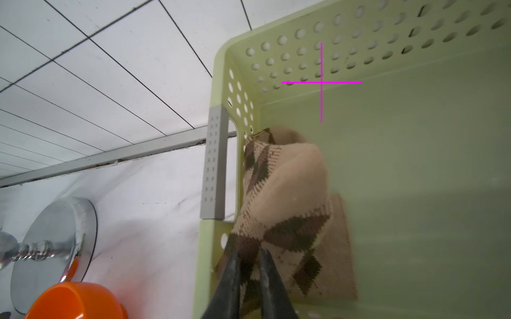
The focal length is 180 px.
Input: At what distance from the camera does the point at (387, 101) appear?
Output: 17 centimetres
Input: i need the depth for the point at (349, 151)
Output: 17 centimetres
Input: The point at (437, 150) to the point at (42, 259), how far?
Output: 48 centimetres
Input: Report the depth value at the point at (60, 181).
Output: 35 centimetres
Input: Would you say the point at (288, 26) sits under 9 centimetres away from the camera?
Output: no
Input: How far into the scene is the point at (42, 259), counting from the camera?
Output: 25 centimetres
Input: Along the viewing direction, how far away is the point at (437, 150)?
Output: 15 centimetres
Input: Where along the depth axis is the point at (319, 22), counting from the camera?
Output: 14 centimetres
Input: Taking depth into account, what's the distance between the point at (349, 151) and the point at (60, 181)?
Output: 50 centimetres
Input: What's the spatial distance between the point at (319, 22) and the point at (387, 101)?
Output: 10 centimetres
